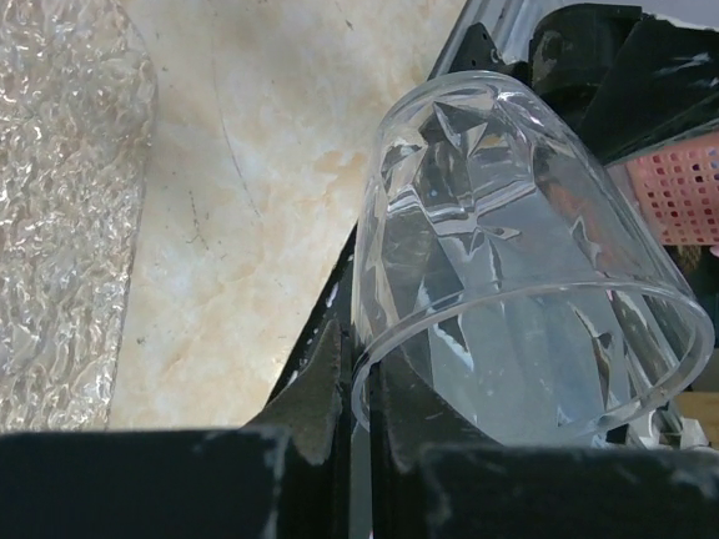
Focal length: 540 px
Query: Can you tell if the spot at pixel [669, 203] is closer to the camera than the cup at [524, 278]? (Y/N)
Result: N.
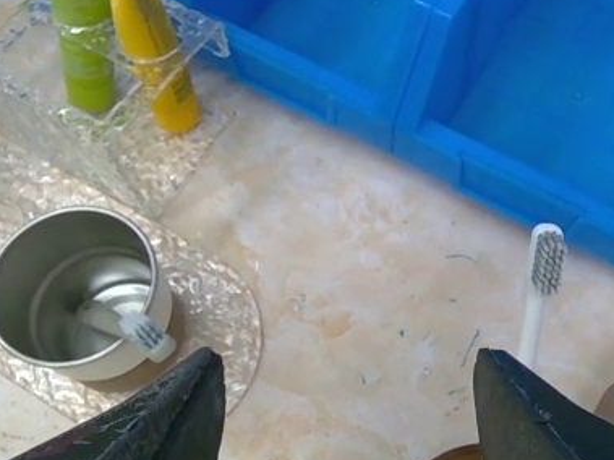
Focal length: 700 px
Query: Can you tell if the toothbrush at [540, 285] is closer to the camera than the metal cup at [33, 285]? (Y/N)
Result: Y.
